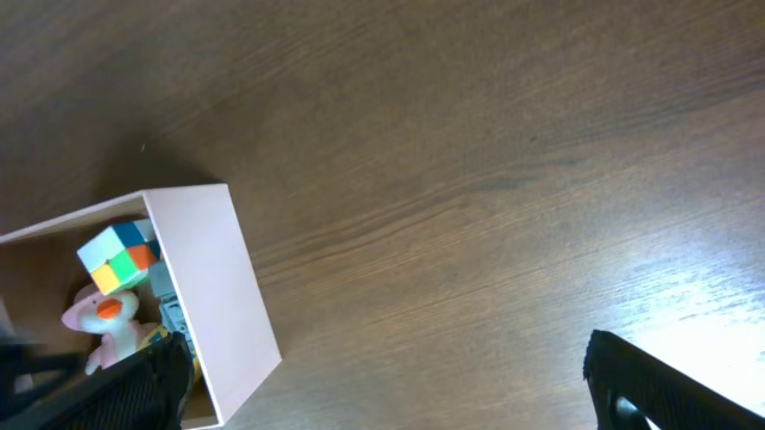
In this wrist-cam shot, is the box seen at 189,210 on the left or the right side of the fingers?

Left, no doubt.

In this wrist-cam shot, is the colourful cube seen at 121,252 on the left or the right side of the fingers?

Left, no doubt.

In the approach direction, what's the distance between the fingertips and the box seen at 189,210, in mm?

232 millimeters along the approach axis.

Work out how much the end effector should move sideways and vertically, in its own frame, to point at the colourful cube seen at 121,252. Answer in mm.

You'd move 236 millimeters to the left and 107 millimeters down.

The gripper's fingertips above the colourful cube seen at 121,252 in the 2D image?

No.

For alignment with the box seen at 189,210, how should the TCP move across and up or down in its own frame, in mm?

The alignment correction needed for the box seen at 189,210 in gripper coordinates is 165 millimeters to the left and 65 millimeters down.

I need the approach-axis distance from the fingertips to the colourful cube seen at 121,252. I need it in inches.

That'd be 9.1 inches.

